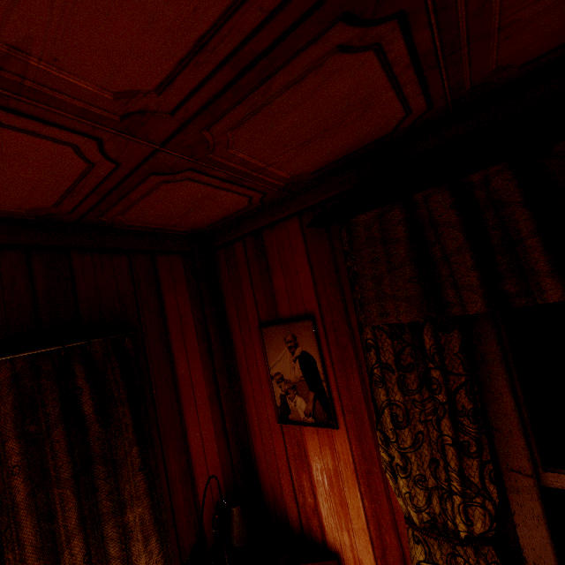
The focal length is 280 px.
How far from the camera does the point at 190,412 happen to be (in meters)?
1.77

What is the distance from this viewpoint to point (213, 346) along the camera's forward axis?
2020mm

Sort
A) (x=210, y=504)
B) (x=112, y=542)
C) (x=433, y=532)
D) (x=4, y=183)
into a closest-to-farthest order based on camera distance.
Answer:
(x=4, y=183) → (x=433, y=532) → (x=112, y=542) → (x=210, y=504)

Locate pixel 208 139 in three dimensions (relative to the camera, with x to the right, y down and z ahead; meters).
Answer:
(-0.26, -0.50, 0.99)

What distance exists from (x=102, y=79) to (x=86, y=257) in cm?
107

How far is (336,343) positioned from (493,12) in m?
1.34

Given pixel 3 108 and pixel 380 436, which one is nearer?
pixel 3 108

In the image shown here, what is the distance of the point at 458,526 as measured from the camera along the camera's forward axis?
43.8 inches

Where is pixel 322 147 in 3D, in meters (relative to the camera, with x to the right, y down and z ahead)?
(0.17, -0.58, 1.21)

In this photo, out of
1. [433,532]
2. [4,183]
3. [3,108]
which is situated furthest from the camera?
[433,532]

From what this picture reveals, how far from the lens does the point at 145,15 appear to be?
1.86 ft

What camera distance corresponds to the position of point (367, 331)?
4.20 feet

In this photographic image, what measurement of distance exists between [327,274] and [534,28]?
1.12m

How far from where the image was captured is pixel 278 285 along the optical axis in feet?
5.77

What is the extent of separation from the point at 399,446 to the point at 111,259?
1.73 m

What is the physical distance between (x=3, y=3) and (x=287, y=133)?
76 centimetres

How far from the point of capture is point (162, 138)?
0.94 m

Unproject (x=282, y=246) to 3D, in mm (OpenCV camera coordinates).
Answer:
(3, -218, 1723)

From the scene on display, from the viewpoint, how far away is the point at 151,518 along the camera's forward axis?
1338 mm

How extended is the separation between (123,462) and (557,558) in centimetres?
179

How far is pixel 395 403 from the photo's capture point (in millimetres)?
1218

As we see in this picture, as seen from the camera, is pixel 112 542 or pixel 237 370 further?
pixel 237 370

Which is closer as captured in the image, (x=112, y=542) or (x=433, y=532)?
(x=433, y=532)
